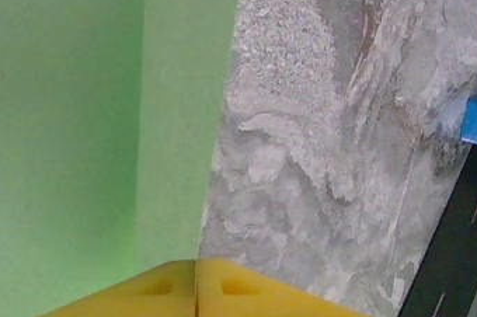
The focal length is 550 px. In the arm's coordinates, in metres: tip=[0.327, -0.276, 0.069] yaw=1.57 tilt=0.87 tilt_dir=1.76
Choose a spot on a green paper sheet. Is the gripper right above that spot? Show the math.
Green paper sheet: at (17, 103)
Where the gripper would land: (48, 208)
Error right in the image ≈ -0.004 m
Error up in the image ≈ 0.026 m
Image right, in the arm's axes = (cos(yaw), sin(yaw)) = (cos(1.57), sin(1.57)) = (0.001, 1.000)
Image up, in the arm's axes = (-sin(yaw), cos(yaw)) = (-1.000, 0.001)
Move = error right · image right + error up · image up = -0.004 · (0.001, 1.000) + 0.026 · (-1.000, 0.001) = (-0.026, -0.004) m
New position = tip + move = (0.327, -0.276) + (-0.026, -0.004) = (0.301, -0.280) m
Distance to move = √((-0.026)² + (-0.004)²) = 0.026 m
Lined up (within 0.02 m)? 0.026 ≥ 0.02, so no
